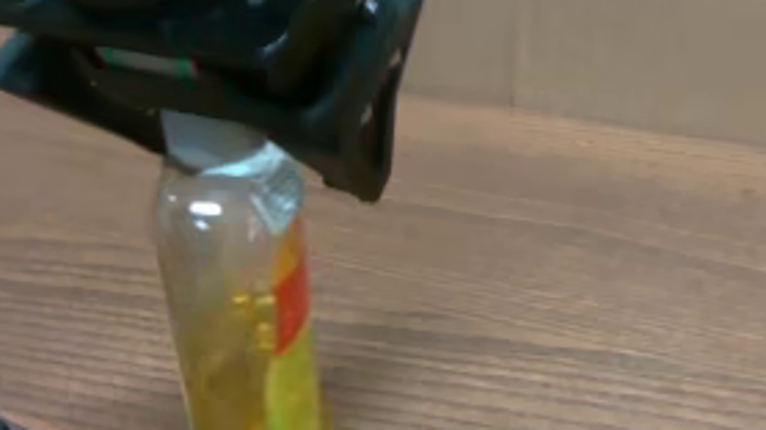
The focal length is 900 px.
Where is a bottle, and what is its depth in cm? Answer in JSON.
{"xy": [230, 246], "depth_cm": 26.5}
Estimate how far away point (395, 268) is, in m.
0.461
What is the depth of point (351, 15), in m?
0.232
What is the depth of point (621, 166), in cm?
58.4
